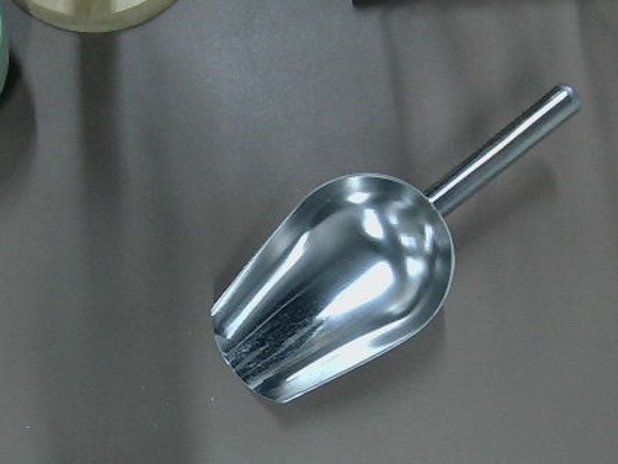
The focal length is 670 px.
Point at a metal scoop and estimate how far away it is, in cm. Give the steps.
Pixel: (336, 287)
Endpoints: (372, 173), (441, 304)
Span in the image = √((441 - 372)² + (304 - 173)²) = 148 px
True span ≈ 8.2 cm
Depth = focal length × true span / span in the image = 670 × 8.2 / 148 = 37.1 cm
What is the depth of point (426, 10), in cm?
42.3
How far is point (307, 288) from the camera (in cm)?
39.0
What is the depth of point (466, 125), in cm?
41.6
